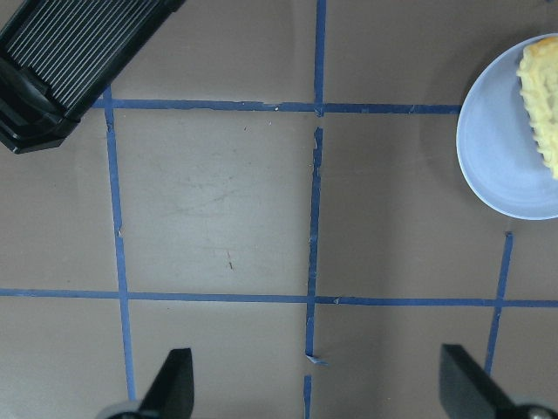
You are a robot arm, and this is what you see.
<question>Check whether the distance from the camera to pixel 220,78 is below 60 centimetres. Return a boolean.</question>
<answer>True</answer>
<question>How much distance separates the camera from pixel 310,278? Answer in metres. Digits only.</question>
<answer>0.513</answer>
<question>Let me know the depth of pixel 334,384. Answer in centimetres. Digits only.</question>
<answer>55.2</answer>
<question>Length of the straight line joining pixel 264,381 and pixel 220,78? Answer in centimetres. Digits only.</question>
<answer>39.7</answer>
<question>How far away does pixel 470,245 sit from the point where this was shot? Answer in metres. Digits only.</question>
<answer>0.499</answer>
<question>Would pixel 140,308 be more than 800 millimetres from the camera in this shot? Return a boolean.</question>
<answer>False</answer>
